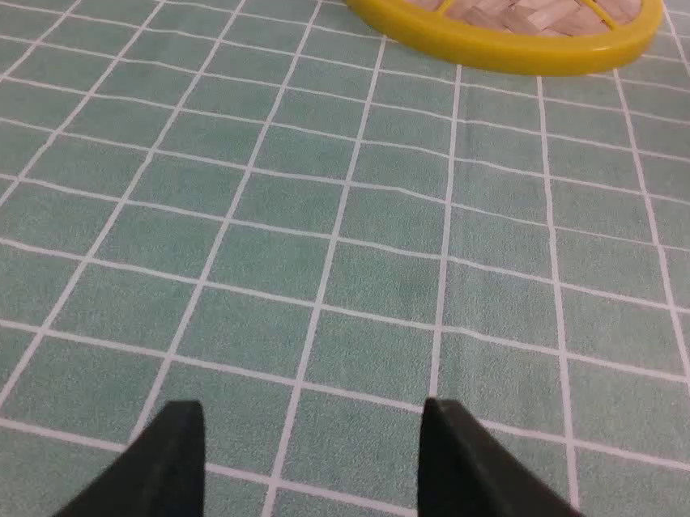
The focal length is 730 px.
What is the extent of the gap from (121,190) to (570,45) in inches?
10.95

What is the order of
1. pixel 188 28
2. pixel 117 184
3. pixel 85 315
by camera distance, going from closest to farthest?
pixel 85 315 → pixel 117 184 → pixel 188 28

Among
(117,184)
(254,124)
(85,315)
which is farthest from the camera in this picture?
(254,124)

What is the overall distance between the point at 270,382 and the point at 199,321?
0.123ft

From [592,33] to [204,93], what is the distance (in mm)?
238

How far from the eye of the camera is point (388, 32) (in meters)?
0.455

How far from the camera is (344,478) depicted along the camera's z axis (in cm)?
23.2

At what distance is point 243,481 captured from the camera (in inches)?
8.88

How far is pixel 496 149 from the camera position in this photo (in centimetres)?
38.1

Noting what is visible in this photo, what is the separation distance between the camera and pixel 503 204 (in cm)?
34.8

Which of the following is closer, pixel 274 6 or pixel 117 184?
pixel 117 184

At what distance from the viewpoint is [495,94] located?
16.58 inches

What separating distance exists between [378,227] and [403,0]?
0.199m

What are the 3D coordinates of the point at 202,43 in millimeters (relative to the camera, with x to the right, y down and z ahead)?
(-83, -125, 421)

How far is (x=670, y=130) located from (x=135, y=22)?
0.310 meters

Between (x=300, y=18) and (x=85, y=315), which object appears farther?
(x=300, y=18)

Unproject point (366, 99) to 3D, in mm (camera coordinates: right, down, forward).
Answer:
(11, -87, 400)

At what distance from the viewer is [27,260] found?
278 millimetres

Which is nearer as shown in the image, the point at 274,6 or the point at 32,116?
the point at 32,116

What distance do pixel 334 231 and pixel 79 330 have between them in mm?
115

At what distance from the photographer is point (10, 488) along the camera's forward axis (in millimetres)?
212

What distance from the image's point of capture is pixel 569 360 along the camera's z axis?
0.931 ft

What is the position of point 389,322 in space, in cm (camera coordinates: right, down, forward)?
(1.7, 2.5, 28.3)
